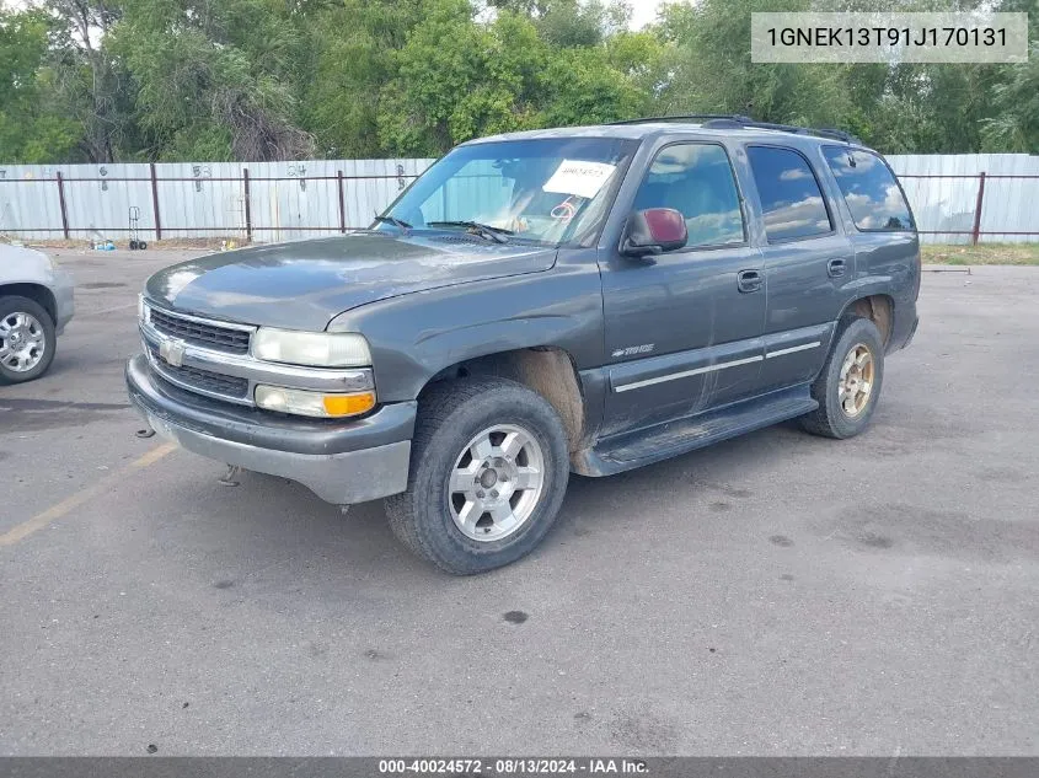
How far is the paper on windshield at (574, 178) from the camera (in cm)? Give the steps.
Edge pixels: (542, 189), (615, 167)
Real span ≈ 37.8 cm
Span in the image = sqrt((615 - 542)^2 + (189 - 167)^2) = 76 px
Focal length ≈ 930 px
Distance from the camera = focal length * real span / span in the image = 930 * 37.8 / 76 = 462.6 cm
